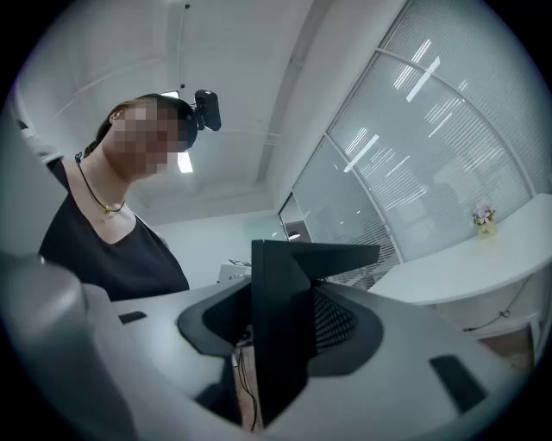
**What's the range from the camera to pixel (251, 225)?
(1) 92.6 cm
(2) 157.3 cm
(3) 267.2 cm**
3

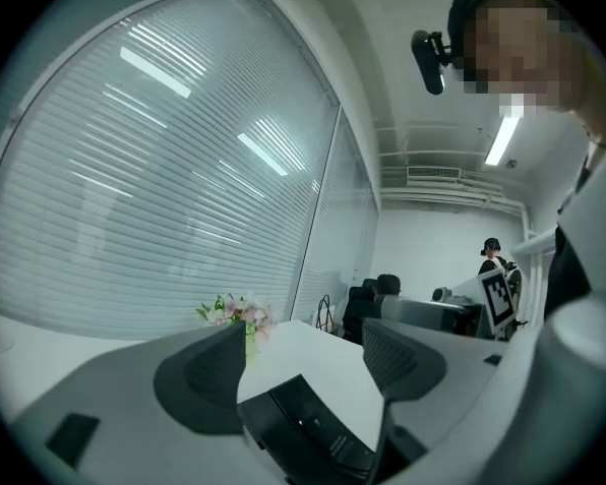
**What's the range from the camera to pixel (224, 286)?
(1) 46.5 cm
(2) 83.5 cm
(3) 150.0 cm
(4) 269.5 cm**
1

